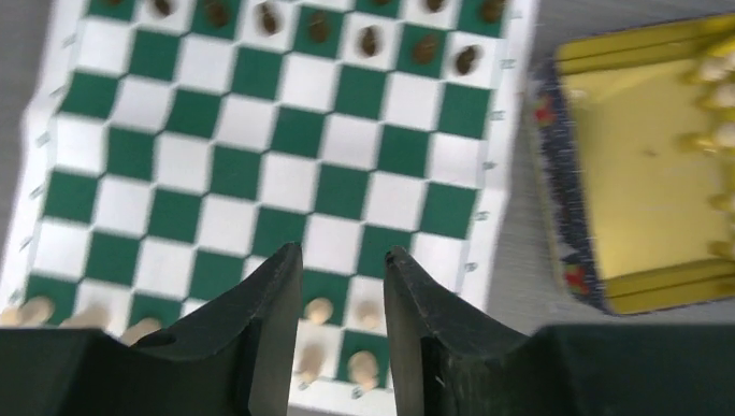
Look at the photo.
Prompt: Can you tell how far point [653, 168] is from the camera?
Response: That's 33.5 centimetres.

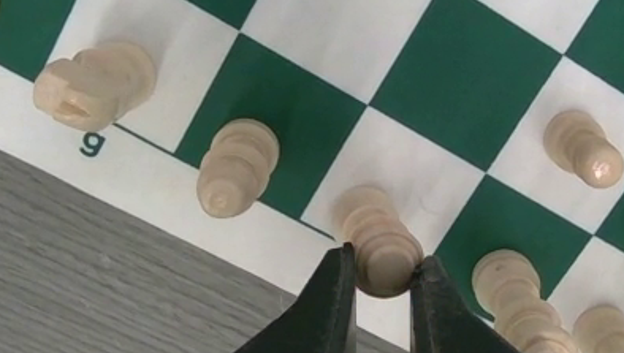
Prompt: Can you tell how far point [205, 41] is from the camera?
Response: That's 17.5 centimetres.

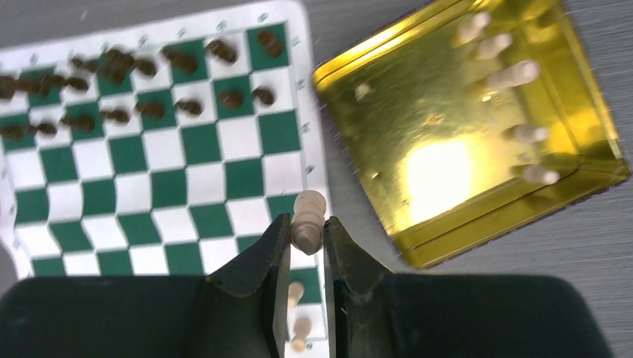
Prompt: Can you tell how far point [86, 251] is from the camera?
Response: That's 32.2 centimetres.

